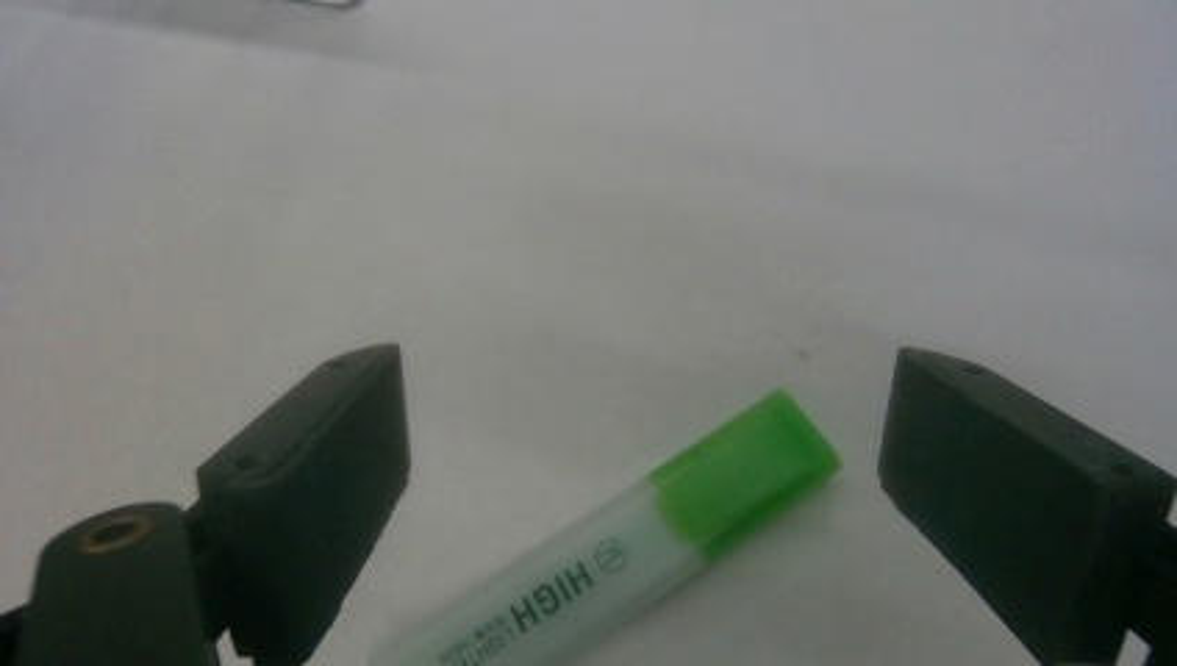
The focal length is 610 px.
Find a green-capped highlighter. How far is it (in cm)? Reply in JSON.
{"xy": [625, 553], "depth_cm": 13.4}
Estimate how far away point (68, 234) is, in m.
0.206
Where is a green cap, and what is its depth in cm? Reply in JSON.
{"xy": [761, 462], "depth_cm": 13.9}
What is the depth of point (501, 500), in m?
0.157
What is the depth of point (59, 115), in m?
0.227
